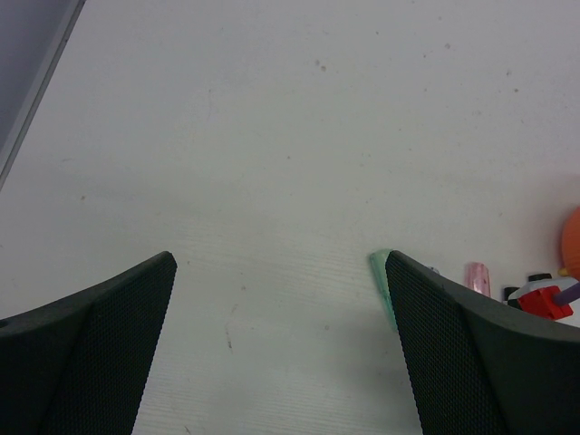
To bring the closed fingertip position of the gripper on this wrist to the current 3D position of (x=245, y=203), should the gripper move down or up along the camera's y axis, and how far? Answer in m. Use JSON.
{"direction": "up", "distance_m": 0.043}

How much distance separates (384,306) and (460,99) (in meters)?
0.288

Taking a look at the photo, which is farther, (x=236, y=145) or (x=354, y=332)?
(x=236, y=145)

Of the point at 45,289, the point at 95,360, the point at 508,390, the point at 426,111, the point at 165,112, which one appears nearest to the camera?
the point at 508,390

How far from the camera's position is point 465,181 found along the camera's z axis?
1.376 feet

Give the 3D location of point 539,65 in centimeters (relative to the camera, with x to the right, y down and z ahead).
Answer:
(33.8, -21.4, 48.3)

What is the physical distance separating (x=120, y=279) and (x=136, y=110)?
346 millimetres

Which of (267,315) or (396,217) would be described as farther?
(396,217)

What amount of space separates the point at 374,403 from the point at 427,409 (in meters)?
0.264

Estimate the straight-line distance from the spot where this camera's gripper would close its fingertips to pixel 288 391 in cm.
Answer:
23.3

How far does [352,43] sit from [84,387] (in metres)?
0.480

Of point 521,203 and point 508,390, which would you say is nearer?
point 508,390

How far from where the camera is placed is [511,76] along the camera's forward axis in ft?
1.551

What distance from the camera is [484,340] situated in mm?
76

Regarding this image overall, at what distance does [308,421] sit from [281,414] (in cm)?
2.7

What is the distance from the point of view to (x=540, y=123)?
45.6 centimetres

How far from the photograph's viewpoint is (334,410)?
13.19 inches

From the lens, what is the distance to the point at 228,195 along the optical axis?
1.259 ft

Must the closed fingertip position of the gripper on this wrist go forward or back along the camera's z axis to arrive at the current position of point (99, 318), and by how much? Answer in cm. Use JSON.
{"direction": "back", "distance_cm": 5.5}

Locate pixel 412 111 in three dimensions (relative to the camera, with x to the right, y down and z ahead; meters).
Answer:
(0.146, -0.135, 0.439)

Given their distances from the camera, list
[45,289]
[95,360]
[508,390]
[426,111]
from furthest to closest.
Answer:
[426,111]
[45,289]
[95,360]
[508,390]

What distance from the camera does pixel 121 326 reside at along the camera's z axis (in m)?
0.105

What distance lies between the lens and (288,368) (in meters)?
0.341

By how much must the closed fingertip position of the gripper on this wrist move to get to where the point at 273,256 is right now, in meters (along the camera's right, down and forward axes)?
(-0.015, 0.013, 0.222)

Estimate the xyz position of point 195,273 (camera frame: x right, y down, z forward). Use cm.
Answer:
(-10.2, 5.3, 35.7)

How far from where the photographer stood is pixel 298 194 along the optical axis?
39.3 cm

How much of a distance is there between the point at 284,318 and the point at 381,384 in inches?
4.53
